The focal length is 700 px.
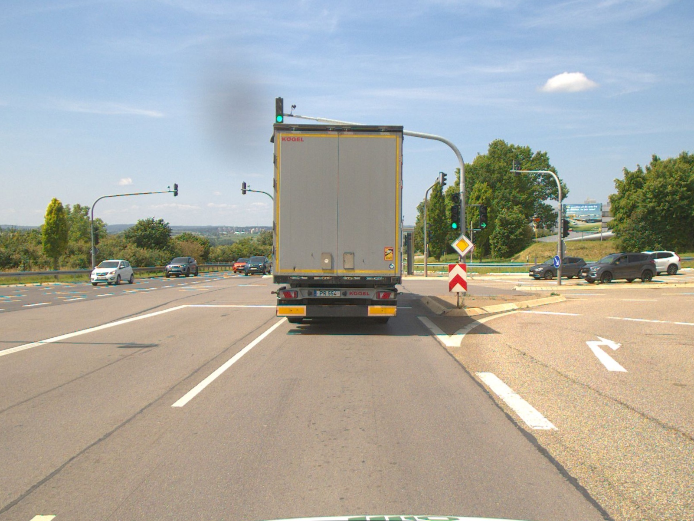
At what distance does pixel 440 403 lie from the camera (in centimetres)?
730

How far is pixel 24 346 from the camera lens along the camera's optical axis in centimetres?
1166

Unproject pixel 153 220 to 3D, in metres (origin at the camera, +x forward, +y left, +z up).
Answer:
(74.30, 20.37, 3.98)

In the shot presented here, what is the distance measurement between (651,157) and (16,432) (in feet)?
245

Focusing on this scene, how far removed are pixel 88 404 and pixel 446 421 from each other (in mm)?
3612

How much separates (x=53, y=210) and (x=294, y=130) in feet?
151

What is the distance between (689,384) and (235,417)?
5640 mm

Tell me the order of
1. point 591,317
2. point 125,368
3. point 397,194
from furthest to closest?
1. point 591,317
2. point 397,194
3. point 125,368

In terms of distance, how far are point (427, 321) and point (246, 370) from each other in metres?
8.39

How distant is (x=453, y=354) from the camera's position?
11.1m

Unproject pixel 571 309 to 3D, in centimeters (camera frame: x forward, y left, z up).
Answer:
(2136, -689, -144)

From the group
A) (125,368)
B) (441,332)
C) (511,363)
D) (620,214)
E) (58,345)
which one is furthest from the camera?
(620,214)

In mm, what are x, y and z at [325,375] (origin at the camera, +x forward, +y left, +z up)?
(9000, 267, -1403)

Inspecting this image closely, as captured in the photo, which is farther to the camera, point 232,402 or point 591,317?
point 591,317

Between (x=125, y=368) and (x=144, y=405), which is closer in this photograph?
(x=144, y=405)

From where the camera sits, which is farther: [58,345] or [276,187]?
[276,187]

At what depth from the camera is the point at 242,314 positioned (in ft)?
61.4

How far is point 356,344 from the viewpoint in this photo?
1254 centimetres

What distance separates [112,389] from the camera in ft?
26.4

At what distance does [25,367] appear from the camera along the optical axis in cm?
969

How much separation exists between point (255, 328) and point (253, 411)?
7.97 metres

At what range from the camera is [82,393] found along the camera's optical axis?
7779 millimetres

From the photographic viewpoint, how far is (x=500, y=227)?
7398cm
